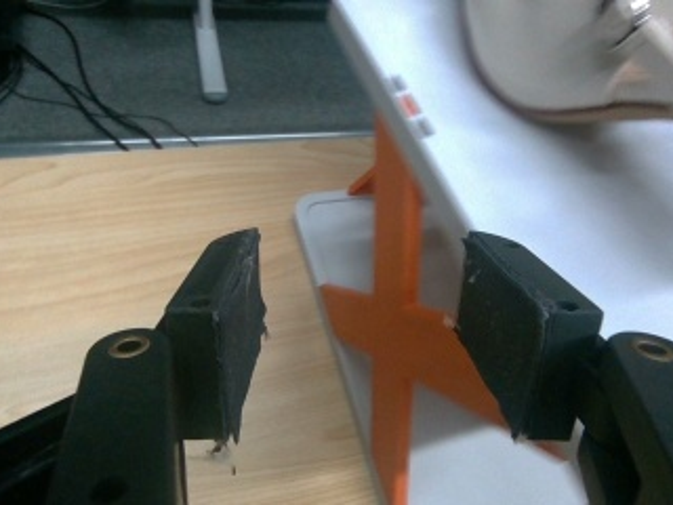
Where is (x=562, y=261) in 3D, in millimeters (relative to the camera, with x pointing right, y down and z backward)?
(75, 3, -155)

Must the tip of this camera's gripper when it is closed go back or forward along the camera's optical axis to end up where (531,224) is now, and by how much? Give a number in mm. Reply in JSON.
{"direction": "forward", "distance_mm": 45}

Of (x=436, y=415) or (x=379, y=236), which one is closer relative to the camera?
(x=379, y=236)

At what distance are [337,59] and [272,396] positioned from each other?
4.897 ft

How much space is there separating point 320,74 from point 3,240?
1.341 m

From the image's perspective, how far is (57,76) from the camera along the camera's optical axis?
1.252 metres

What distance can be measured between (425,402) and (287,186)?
0.197 meters

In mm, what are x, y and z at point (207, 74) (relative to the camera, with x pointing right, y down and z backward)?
(-383, -525, -1332)

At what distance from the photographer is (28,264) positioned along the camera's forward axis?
0.951 feet

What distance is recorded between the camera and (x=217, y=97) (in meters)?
1.303

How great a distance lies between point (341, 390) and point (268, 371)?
0.047 metres

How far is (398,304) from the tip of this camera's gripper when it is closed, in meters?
0.088

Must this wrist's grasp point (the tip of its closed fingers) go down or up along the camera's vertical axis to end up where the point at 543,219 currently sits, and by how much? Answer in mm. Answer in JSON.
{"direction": "up", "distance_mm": 19}

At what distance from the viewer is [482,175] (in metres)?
0.163

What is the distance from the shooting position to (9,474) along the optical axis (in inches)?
2.31

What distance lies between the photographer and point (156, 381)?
0.060 metres

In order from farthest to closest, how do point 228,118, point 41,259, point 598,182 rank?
point 228,118, point 41,259, point 598,182

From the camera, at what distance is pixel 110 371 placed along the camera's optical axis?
0.062 m

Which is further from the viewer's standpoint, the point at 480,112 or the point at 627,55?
the point at 480,112

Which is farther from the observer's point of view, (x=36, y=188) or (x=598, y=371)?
(x=36, y=188)

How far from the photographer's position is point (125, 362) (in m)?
0.063

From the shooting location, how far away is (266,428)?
0.855 feet

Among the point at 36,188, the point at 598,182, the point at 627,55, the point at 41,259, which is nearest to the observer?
the point at 627,55

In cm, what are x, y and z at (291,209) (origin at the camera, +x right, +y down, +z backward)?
(-3.6, -3.4, -36.0)

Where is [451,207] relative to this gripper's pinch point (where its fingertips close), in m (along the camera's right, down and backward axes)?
(0.033, -0.023, -0.040)

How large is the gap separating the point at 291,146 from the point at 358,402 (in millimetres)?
232
